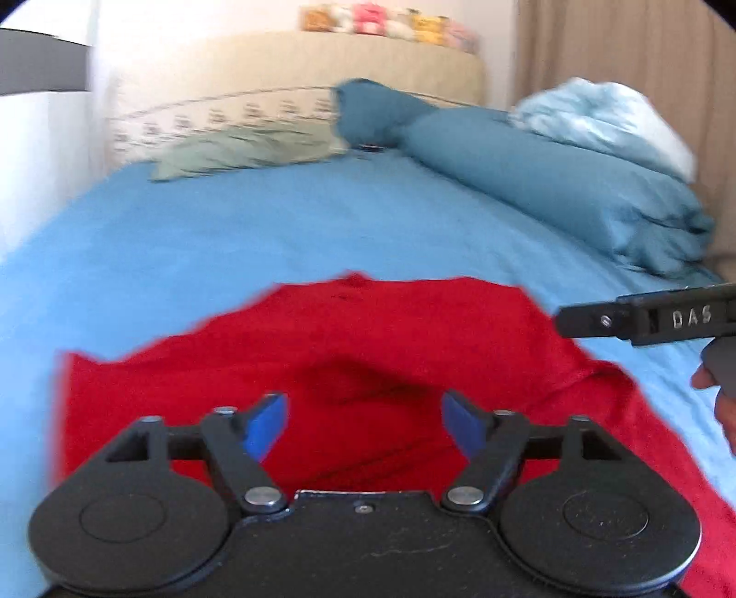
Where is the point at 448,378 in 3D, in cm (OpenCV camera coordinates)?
(6.6, 4.8, 26.5)

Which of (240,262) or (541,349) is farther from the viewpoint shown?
(240,262)

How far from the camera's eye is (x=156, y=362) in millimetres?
266

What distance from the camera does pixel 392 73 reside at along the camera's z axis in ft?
4.097

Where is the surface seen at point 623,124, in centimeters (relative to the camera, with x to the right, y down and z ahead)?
(50.9, -38.2, 44.6)

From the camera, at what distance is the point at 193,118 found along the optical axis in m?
1.144

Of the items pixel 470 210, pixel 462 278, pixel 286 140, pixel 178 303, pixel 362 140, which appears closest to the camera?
pixel 178 303

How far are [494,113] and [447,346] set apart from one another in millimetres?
986

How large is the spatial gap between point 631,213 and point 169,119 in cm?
161.9

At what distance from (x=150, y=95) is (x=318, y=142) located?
0.883m

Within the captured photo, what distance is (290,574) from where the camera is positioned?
0.041 metres

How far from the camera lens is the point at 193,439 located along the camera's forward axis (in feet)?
0.281

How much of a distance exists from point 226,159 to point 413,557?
45.48 inches

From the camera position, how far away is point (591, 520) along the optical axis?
45 millimetres

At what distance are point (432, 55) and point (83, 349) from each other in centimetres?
170.3

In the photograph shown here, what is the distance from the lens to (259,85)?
1.155 metres

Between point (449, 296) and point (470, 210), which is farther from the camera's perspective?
point (470, 210)

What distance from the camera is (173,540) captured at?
4.3cm

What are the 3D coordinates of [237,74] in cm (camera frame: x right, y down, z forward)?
(-54.8, -103.9, 110.5)

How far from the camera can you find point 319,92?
123.2 cm

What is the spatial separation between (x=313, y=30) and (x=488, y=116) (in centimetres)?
94.8

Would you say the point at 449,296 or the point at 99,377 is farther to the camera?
the point at 449,296

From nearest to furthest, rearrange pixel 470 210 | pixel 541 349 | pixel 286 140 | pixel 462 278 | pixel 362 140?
pixel 541 349
pixel 462 278
pixel 470 210
pixel 286 140
pixel 362 140
